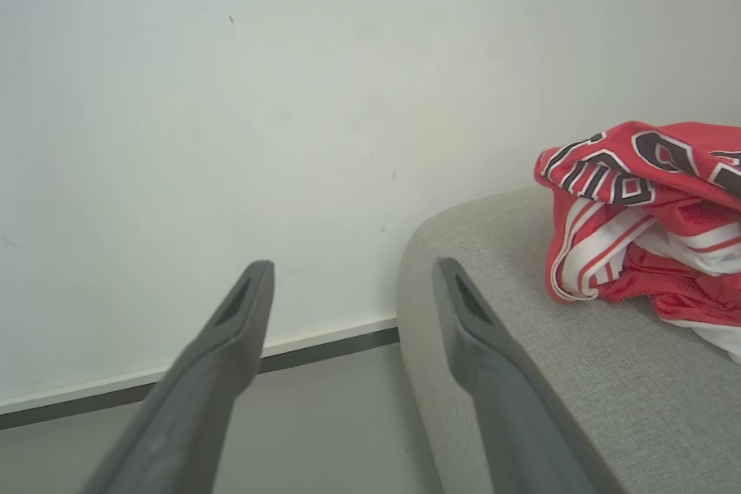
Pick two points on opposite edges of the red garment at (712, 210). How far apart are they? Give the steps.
True size ≈ 13.3 cm
Edge pixels: (674, 323), (740, 128)
Size in pixels = √((740 − 674)² + (323 − 128)²) = 206 px
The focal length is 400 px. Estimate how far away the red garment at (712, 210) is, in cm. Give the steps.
Depth = focal length × true size / size in pixels = 400 × 13.3 / 206 = 25.8 cm
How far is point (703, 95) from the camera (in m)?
0.633
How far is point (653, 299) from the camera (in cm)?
29.1
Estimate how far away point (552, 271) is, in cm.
32.0
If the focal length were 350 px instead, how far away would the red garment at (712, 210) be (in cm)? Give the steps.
Depth = focal length × true size / size in pixels = 350 × 13.3 / 206 = 22.6 cm
